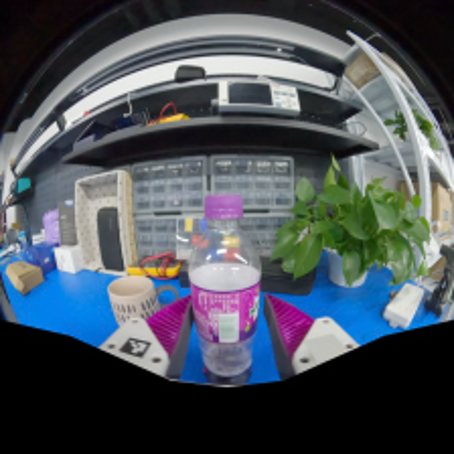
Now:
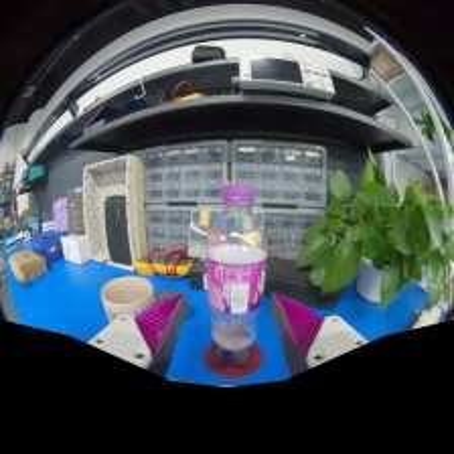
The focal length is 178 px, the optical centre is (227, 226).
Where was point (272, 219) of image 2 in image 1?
[248, 223]
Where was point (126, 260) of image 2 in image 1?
[119, 266]
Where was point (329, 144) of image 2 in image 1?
[297, 153]
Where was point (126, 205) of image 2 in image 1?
[118, 216]
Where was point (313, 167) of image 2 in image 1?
[281, 175]
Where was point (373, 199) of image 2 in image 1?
[333, 199]
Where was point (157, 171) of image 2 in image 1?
[144, 184]
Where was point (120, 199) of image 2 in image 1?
[112, 211]
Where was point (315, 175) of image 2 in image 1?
[283, 182]
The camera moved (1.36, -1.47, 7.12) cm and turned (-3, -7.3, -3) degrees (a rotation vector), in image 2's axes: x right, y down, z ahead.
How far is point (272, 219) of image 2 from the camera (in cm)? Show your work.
In image 1: (248, 223)
Lens distortion: small
With the camera's turn undone = (248, 223) rotated by (3, 7.3, 3) degrees = (272, 215)
Parallax in y = 215 - 219 = -4 px, too small to triangulate
Depth ≈ 48.9 cm
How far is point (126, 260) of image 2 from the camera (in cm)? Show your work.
In image 1: (119, 266)
Lens distortion: too large to triangulate
Depth ≈ 49.0 cm
